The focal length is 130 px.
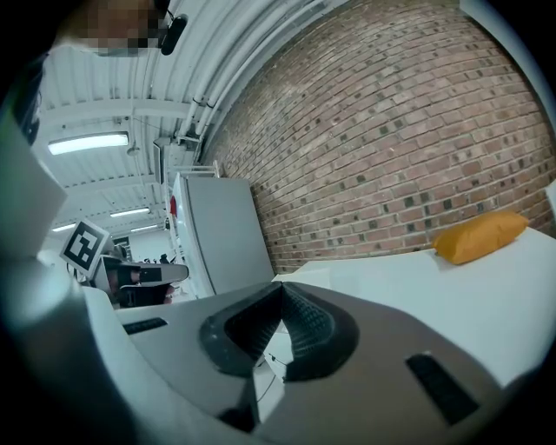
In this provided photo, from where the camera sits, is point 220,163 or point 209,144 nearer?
point 220,163

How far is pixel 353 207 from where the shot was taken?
63.7cm

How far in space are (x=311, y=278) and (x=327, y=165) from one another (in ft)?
1.96

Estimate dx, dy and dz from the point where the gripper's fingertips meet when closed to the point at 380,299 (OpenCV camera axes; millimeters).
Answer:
(315, 189, 200)

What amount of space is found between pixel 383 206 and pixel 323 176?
0.36 metres

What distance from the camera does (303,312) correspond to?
0.07 m

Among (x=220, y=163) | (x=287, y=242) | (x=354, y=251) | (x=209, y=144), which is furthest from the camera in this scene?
(x=209, y=144)

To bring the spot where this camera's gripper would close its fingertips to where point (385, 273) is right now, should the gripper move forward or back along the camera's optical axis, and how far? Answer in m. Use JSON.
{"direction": "forward", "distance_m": 0.314}

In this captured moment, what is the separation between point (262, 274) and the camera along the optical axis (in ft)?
3.27

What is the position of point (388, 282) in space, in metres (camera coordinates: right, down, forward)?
(0.390, 0.220, 0.362)

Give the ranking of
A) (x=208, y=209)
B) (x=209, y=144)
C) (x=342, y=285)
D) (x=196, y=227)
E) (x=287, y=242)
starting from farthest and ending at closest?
1. (x=209, y=144)
2. (x=287, y=242)
3. (x=208, y=209)
4. (x=196, y=227)
5. (x=342, y=285)

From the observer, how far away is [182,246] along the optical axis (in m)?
0.92

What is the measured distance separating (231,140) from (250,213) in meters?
0.96

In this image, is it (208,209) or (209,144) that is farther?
(209,144)

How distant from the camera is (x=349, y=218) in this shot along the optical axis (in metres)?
0.66

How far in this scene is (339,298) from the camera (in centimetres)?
7.3

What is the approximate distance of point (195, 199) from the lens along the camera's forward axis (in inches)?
29.84

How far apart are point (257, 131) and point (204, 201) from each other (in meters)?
0.76

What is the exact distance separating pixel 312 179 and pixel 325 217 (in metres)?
0.24

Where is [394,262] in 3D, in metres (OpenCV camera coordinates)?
(0.513, 0.186, 0.458)

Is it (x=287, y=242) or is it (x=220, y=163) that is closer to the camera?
(x=287, y=242)

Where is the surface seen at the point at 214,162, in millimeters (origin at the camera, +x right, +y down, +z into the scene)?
(-817, -721, 1483)

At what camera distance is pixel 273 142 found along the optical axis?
0.93 meters

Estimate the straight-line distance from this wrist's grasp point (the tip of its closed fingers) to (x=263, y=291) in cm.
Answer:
1.9

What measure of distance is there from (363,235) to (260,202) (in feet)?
2.76

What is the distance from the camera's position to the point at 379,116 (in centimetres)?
44.8

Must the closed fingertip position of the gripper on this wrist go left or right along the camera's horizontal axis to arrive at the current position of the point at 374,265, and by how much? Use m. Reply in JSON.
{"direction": "right", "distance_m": 0.449}
